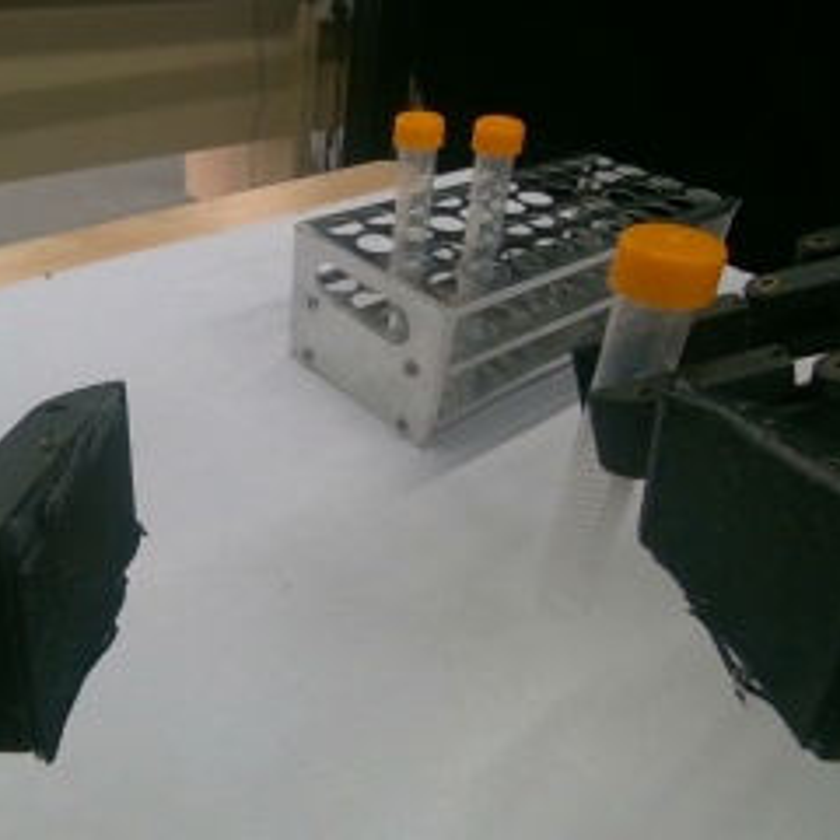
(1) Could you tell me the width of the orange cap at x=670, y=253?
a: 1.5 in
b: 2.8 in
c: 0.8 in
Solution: c
